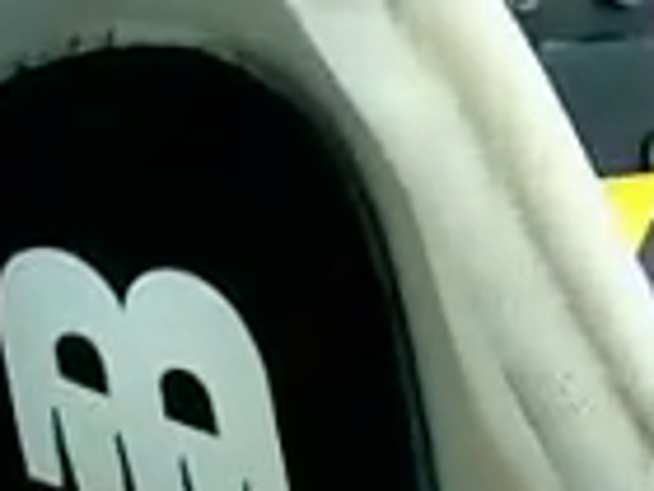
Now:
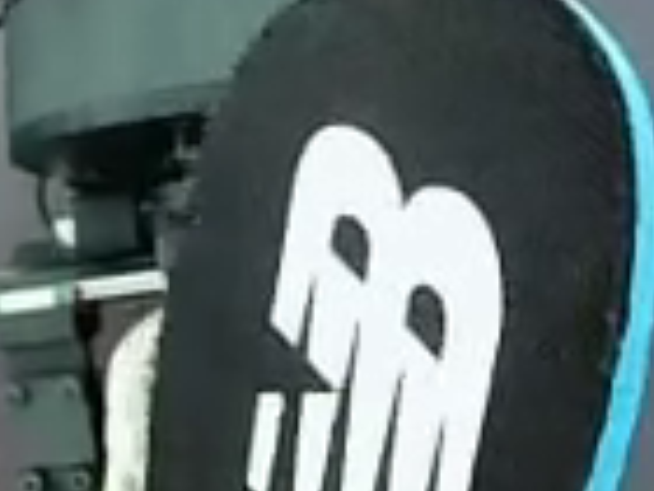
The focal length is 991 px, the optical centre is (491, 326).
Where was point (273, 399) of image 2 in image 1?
moved
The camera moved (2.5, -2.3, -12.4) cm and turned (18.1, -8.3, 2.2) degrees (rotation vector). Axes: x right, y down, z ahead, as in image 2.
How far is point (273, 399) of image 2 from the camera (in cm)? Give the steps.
Same point in image 1: it moved, so can't triangulate
Depth ≈ 14.0 cm
